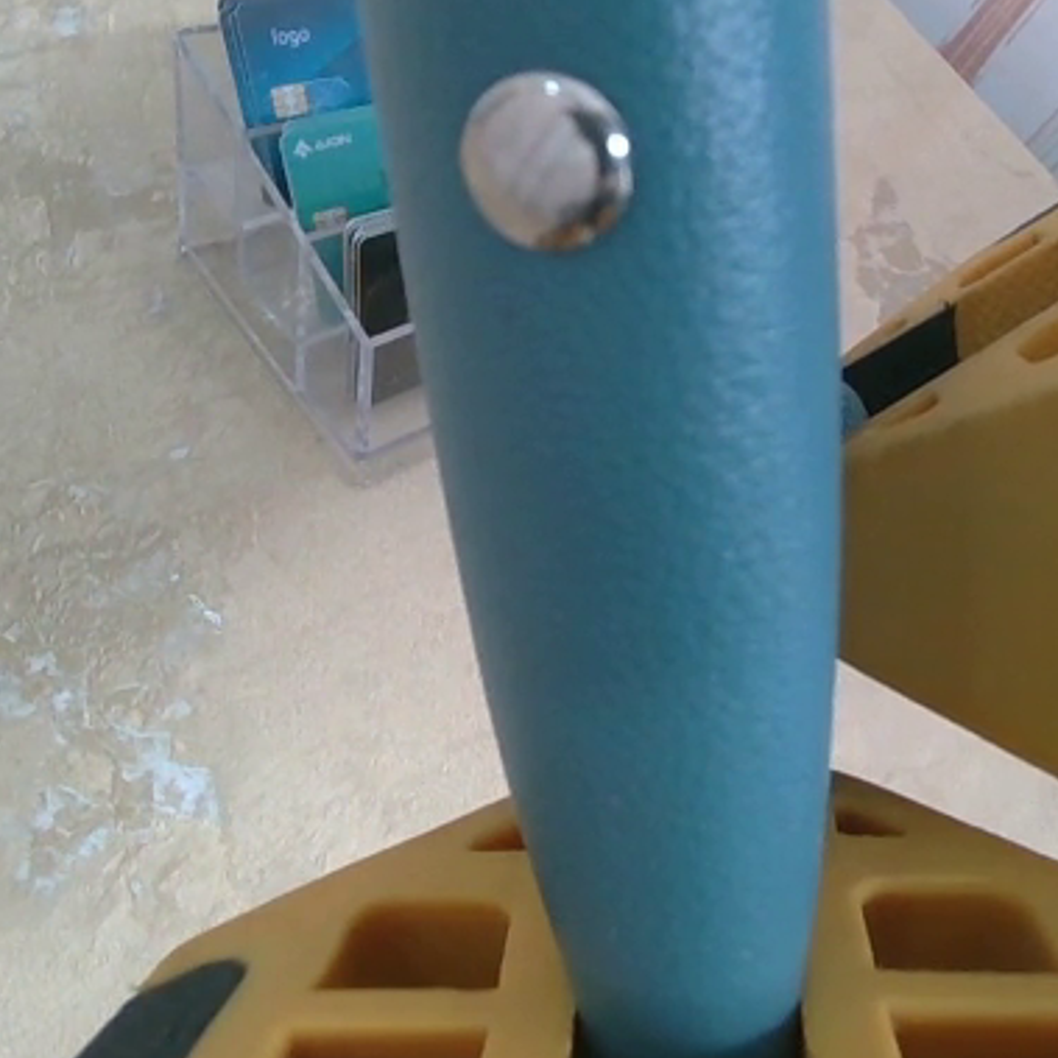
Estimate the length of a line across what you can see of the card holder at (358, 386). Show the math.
True size ~ 11.6 cm
Opposite edges: (176, 105), (404, 449)
Apparent size = sqrt((404 - 176)**2 + (449 - 105)**2) = 413 px
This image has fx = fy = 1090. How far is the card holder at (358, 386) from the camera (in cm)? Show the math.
Distance = focal length * true size / apparent size = 1090 * 11.6 / 413 = 30.6 cm
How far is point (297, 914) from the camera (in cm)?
6.9
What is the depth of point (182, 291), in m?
0.323
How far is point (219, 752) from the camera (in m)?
0.256
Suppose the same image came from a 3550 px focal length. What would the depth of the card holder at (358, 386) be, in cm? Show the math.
Distance = focal length * true size / apparent size = 3550 * 11.6 / 413 = 99.7 cm
